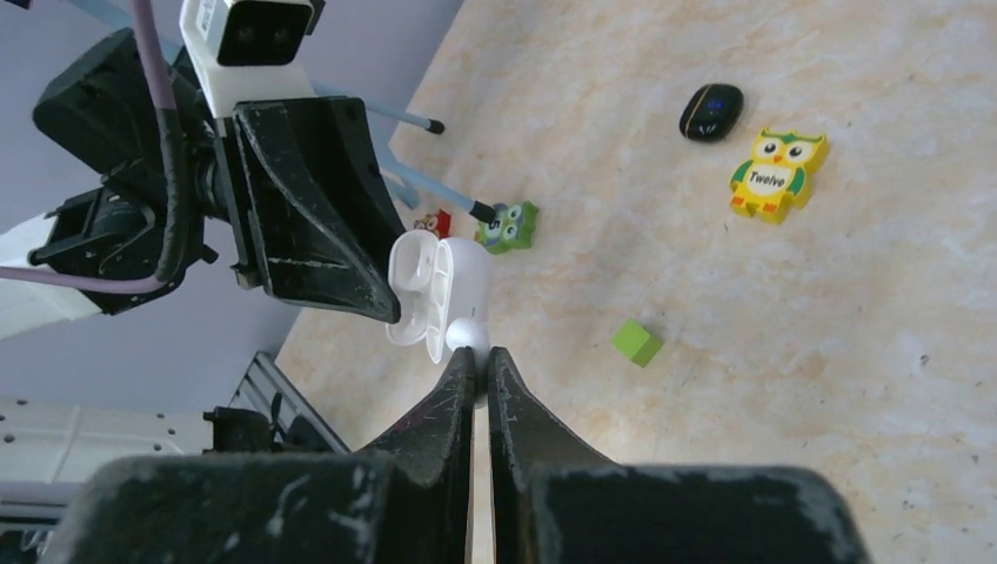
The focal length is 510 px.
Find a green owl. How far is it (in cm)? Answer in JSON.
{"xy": [503, 235], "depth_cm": 53.9}
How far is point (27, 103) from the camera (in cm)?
57.7
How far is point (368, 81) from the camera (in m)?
0.807
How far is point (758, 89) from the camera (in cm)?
43.3
